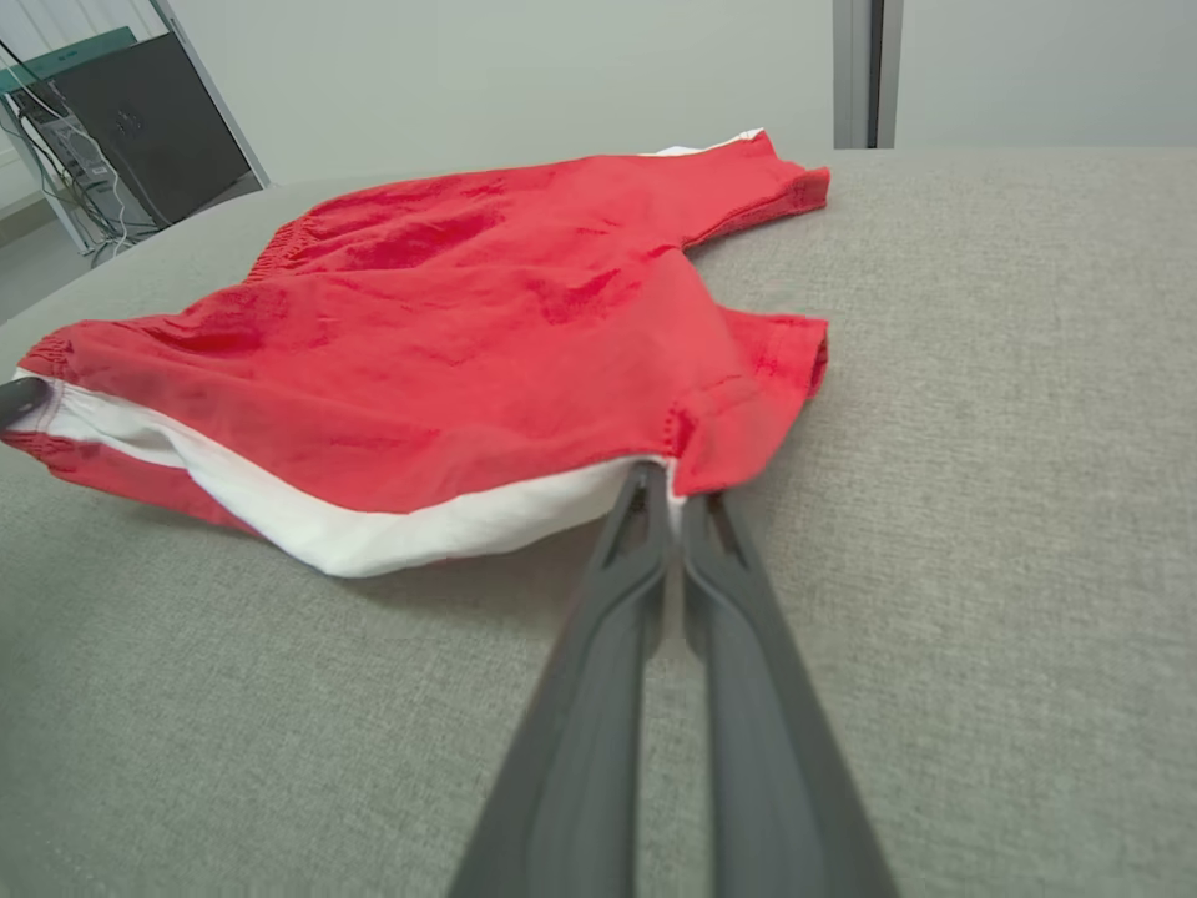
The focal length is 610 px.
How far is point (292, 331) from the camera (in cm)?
26.3
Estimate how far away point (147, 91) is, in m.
1.65
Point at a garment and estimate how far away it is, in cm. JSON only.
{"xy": [394, 407], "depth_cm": 22.2}
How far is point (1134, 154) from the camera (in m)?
0.33
